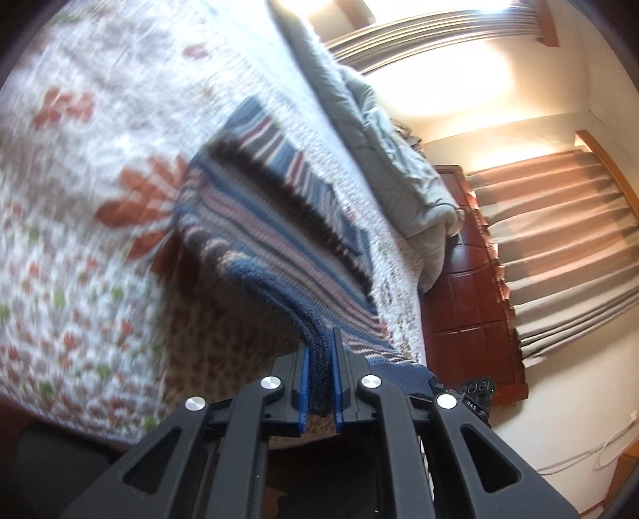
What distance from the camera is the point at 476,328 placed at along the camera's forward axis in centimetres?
114.4

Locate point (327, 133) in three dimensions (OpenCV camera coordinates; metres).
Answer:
(0.031, -0.510, 0.807)

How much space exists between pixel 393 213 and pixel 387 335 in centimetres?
63.0

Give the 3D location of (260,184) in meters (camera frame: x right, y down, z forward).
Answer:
(-0.091, -0.134, 0.354)

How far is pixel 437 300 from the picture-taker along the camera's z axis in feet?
4.310

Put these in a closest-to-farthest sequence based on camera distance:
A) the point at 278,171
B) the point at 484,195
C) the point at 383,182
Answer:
the point at 278,171 → the point at 383,182 → the point at 484,195

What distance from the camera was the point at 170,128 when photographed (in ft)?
0.747

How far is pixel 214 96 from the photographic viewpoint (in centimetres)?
31.5

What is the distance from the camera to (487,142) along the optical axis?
66.54 inches

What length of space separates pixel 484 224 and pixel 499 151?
3.060ft

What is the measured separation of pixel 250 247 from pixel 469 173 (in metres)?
2.097

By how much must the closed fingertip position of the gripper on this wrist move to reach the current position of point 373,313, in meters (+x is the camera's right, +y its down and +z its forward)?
(0.133, 0.069, 0.457)

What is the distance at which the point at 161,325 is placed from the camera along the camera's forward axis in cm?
19.0

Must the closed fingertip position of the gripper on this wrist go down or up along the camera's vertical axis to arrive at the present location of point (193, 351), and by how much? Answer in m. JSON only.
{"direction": "down", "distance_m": 0.045}

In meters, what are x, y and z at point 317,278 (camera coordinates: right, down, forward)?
(-0.003, 0.011, 0.413)

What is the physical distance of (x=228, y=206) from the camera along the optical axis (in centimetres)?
28.7

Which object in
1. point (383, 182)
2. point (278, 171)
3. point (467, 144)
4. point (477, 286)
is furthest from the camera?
point (467, 144)

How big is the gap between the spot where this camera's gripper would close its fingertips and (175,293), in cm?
16.6

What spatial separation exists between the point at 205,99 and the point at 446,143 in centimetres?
242.7

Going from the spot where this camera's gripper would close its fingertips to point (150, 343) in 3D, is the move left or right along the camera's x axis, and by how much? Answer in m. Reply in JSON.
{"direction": "left", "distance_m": 0.151}

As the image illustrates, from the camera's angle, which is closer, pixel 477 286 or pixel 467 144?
pixel 477 286

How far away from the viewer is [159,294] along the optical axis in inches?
7.75

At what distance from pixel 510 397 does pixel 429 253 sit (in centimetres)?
94.1

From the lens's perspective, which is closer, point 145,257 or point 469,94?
point 145,257

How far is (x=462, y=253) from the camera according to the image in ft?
4.534

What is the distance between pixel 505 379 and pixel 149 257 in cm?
150.5
